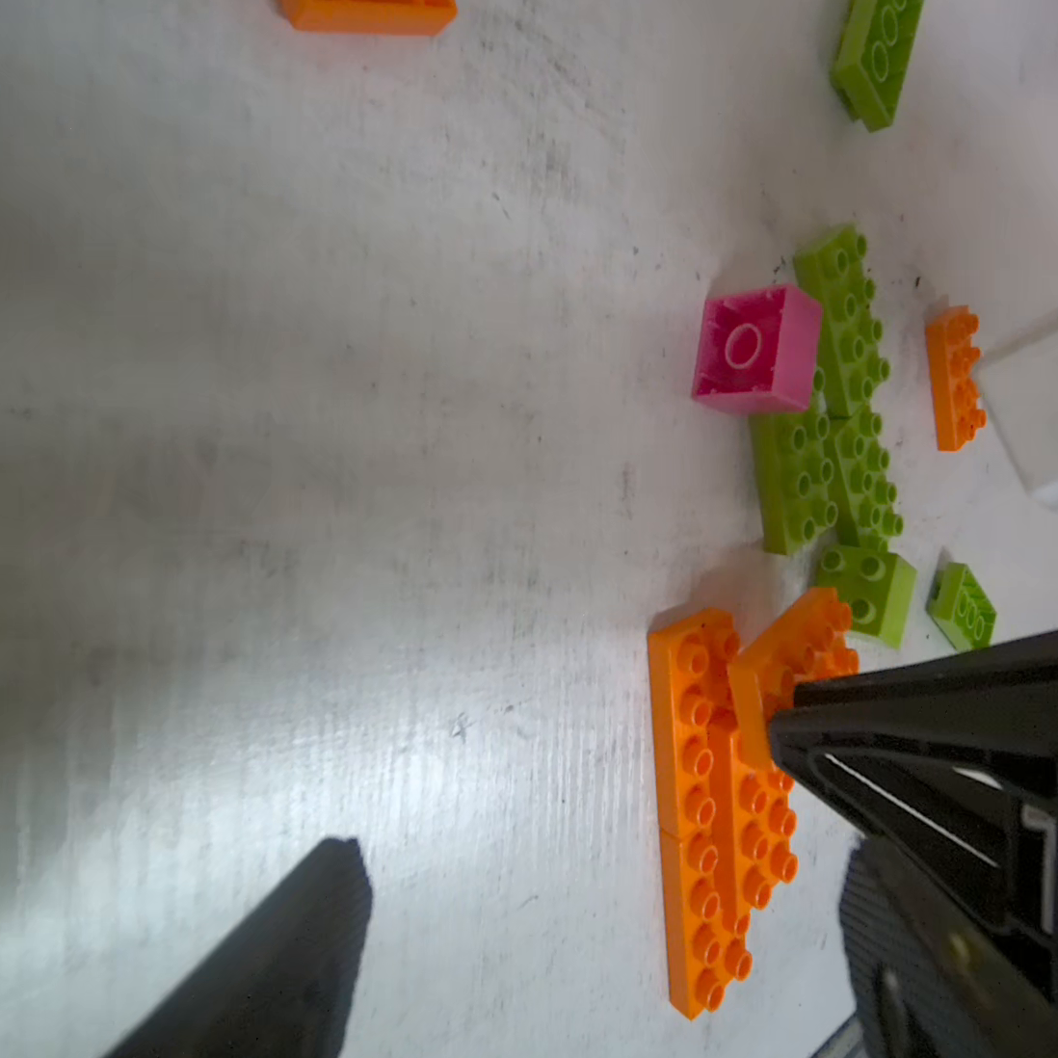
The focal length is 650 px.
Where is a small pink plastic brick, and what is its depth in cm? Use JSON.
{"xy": [754, 374], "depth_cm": 19.2}
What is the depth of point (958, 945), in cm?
7.1
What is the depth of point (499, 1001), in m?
0.17
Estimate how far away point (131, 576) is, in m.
0.11
